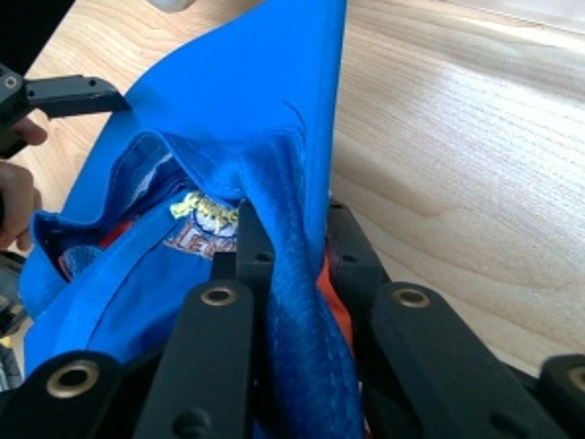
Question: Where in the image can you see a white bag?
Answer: No white bag in view, so I can't say.

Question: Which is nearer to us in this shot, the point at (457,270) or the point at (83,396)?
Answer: In the depth comparison of the point at (457,270) and the point at (83,396), the closer one is the point at (83,396).

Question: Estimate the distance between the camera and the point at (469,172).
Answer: Measured from the camera, the point at (469,172) is 19.4 cm away.

